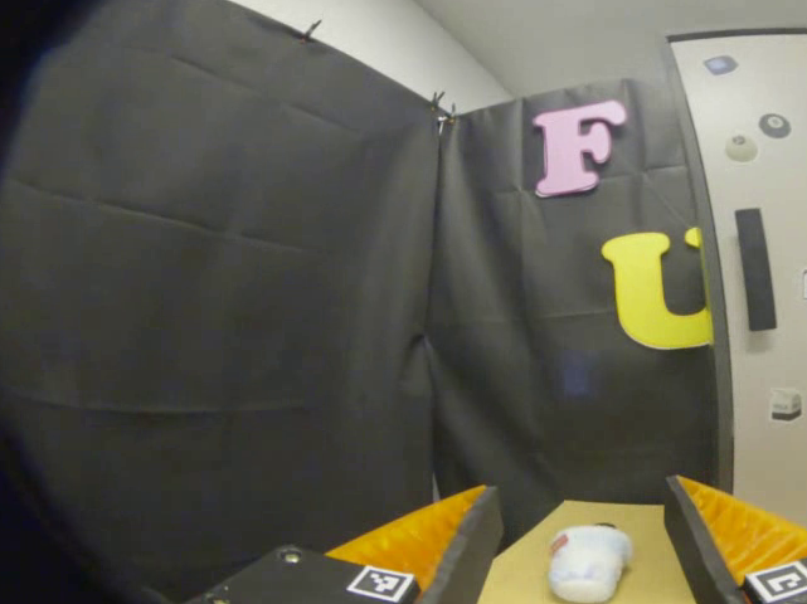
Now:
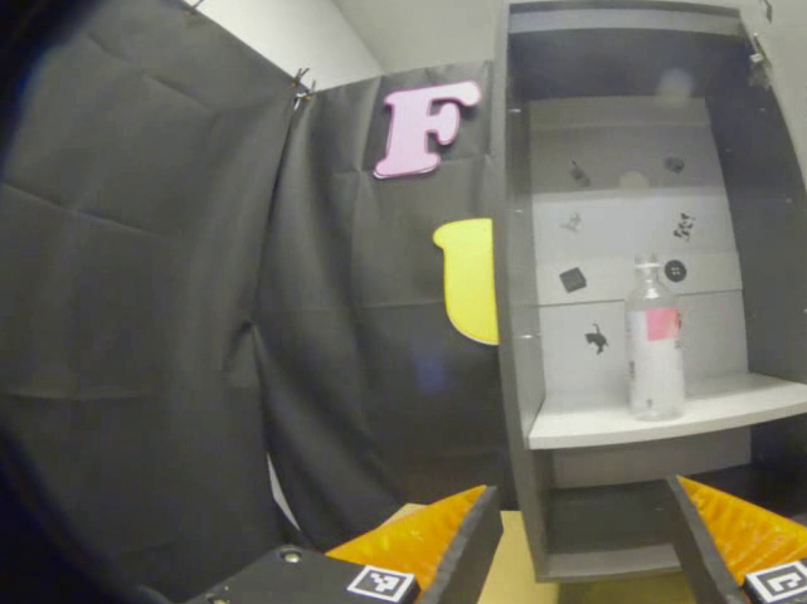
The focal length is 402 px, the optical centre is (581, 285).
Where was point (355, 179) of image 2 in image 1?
[518, 198]
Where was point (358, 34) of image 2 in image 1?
[474, 57]
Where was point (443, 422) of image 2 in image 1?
[615, 422]
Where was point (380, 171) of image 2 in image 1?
[542, 190]
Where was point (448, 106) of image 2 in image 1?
[598, 126]
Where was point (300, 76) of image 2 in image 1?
[437, 100]
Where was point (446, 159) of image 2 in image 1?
[604, 177]
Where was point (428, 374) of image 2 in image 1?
[603, 378]
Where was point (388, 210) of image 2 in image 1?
[555, 227]
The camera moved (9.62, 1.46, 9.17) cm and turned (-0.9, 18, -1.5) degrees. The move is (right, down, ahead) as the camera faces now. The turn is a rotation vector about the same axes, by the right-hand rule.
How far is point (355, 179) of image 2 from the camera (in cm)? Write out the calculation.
Same point in image 1: (518, 198)
Lens distortion: too large to triangulate
Depth ≈ 96.1 cm
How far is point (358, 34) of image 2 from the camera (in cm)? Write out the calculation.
Same point in image 1: (474, 57)
Lens distortion: too large to triangulate
Depth ≈ 199.3 cm
